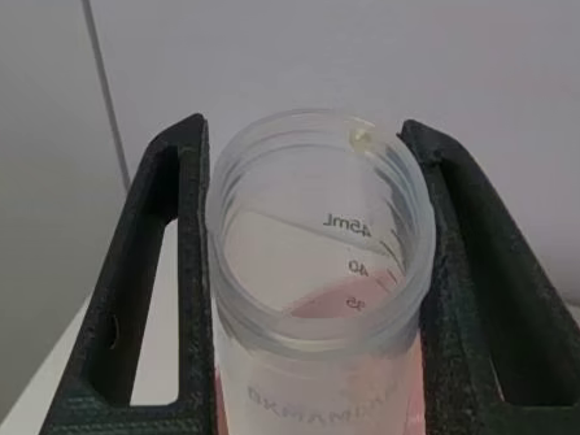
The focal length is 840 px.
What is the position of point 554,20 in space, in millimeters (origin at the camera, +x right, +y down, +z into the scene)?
(90, -67, 288)

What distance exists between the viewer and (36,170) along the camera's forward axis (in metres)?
0.456

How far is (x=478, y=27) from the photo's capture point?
301mm

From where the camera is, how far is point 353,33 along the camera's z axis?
0.320 meters

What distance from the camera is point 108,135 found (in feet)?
1.355

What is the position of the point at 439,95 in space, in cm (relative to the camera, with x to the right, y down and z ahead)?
(5.7, -4.8, 32.9)

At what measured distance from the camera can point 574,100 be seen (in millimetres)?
310

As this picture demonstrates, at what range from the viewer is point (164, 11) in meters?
0.342

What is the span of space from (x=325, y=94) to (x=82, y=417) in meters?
0.279

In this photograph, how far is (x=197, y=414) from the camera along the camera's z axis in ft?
0.263

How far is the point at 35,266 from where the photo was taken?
53.7 cm

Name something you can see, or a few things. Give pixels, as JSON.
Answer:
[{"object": "empty clear tube", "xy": [317, 235]}]

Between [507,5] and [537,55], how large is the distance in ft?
0.073
